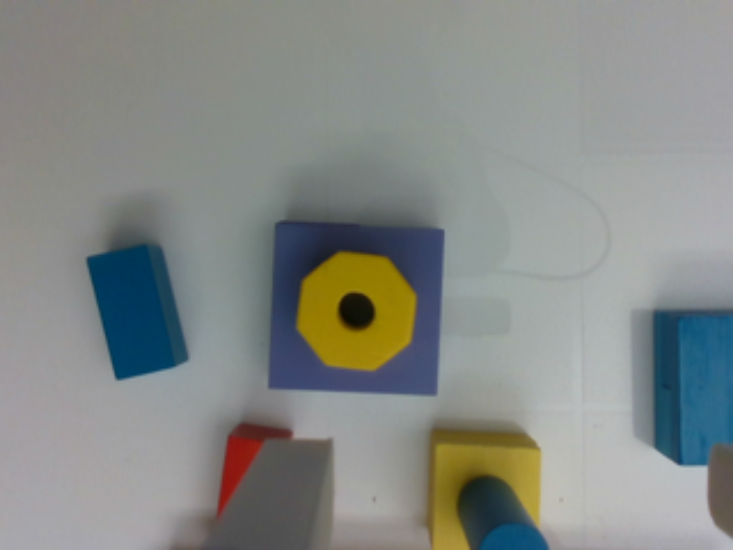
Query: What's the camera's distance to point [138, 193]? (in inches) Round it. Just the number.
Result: 14
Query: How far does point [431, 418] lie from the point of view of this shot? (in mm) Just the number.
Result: 361
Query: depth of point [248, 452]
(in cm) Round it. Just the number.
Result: 34
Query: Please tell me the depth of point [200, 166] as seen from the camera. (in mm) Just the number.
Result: 360
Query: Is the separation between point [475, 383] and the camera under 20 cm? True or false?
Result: false
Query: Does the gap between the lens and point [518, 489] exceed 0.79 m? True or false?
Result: false
